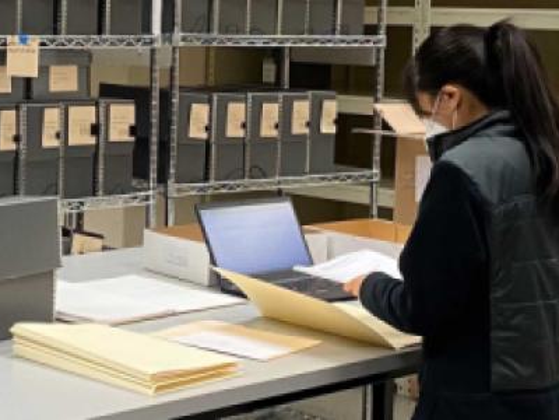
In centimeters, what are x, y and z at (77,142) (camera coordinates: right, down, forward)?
(-60, -20, 370)

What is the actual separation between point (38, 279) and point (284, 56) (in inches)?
109

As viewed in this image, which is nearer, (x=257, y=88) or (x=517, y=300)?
(x=517, y=300)

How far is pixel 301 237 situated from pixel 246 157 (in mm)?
1552

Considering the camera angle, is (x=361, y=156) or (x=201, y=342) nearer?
(x=201, y=342)

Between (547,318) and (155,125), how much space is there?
6.99 feet

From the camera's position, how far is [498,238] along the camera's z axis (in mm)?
1918

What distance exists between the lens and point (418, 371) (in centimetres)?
209

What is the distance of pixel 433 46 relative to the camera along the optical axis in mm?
2001

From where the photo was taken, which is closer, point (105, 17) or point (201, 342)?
point (201, 342)

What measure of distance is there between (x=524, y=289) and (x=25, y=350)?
0.79 m

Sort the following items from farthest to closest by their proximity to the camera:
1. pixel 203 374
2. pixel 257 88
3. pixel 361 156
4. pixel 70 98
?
pixel 361 156 → pixel 257 88 → pixel 70 98 → pixel 203 374

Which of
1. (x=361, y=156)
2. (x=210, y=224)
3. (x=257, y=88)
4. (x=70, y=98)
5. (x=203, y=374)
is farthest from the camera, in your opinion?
(x=361, y=156)

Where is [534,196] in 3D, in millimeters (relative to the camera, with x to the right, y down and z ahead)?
(402, -21, 1960)

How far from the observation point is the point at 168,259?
2.65m

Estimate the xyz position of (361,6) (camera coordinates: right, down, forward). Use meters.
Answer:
(0.30, -0.74, 4.55)

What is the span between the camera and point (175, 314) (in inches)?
90.7

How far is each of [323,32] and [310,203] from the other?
1.20 m

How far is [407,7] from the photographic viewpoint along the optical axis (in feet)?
15.9

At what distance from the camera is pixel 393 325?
2027mm

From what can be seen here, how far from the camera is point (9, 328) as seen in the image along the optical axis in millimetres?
2068

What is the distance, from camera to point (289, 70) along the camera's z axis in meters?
5.18

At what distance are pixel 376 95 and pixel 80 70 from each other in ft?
4.28
